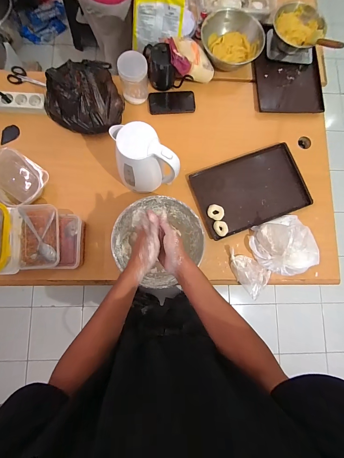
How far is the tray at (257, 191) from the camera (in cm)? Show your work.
Opposite edges: (198, 209), (300, 172)
Real size ≈ 37.3 cm
Apparent size = sqrt((300 - 198)^2 + (209 - 172)^2) = 109 px
Focal length ≈ 230 px
Depth = focal length * real size / apparent size = 230 * 37.3 / 109 = 78.7 cm
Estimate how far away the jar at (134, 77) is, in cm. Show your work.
Opposite edges: (131, 50), (133, 104)
Real size ≈ 17.9 cm
Apparent size = sqrt((133 - 131)^2 + (104 - 50)^2) = 54 px
Depth = focal length * real size / apparent size = 230 * 17.9 / 54 = 76.2 cm
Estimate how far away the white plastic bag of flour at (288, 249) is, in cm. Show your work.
Opposite edges: (255, 258), (314, 237)
Real size ≈ 19.6 cm
Apparent size = sqrt((314 - 255)^2 + (258 - 237)^2) = 63 px
Depth = focal length * real size / apparent size = 230 * 19.6 / 63 = 71.6 cm
